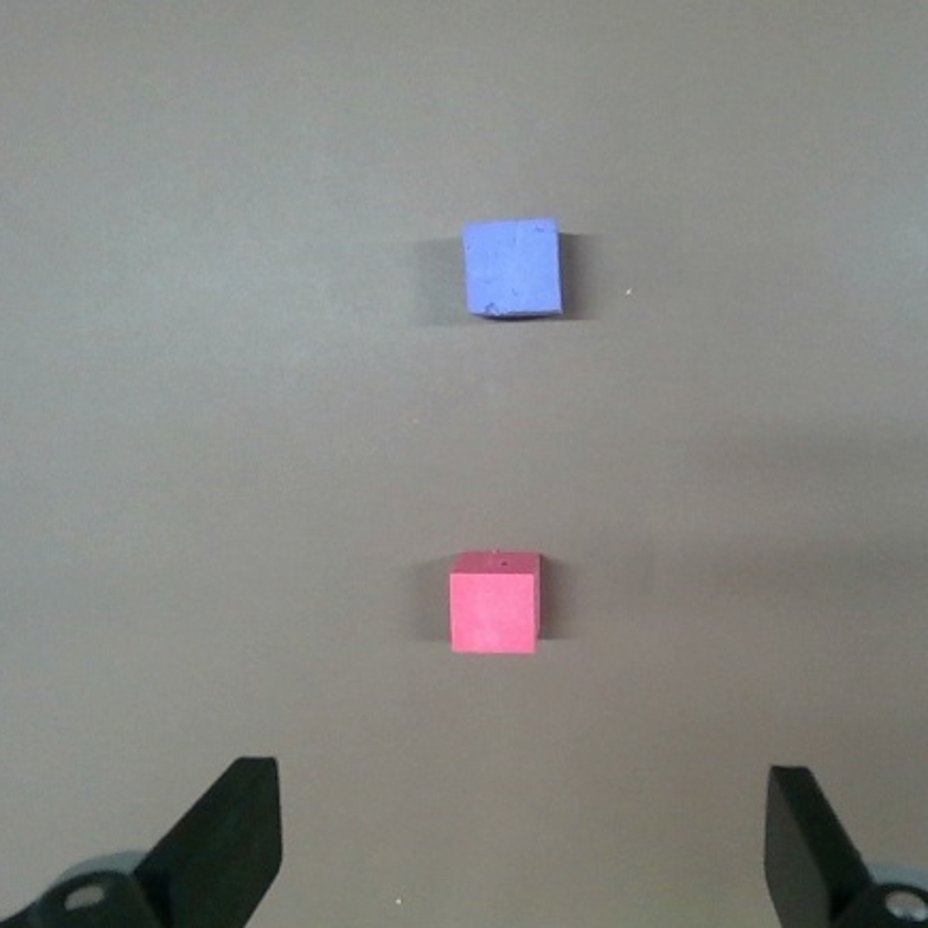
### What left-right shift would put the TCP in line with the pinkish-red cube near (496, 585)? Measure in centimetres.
Left 4.7 cm.

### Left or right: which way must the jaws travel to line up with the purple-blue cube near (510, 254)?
Left.

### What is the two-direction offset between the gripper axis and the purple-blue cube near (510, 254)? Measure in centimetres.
Left 3.3 cm / up 18.9 cm.

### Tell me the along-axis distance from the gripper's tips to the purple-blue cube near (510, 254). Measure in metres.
~0.396 m.

